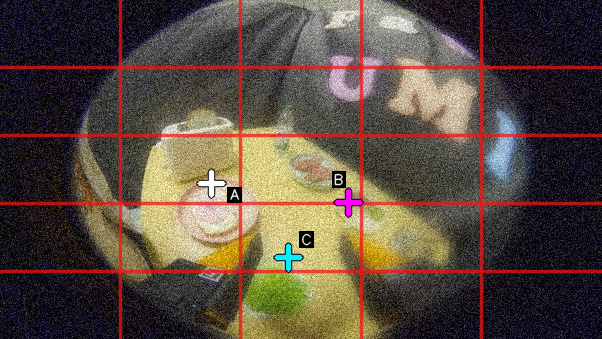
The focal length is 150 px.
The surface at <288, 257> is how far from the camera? Along the camera's viewing axis, the surface at <288, 257> is 11.2 inches out.
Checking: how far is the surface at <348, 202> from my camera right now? The range from the camera to the surface at <348, 202> is 17.5 inches.
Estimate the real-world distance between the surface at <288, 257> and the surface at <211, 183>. Measured point to point, the surface at <288, 257> and the surface at <211, 183> are 11.6 inches apart.
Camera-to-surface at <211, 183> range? Measured from the camera, the surface at <211, 183> is 14.4 inches away.
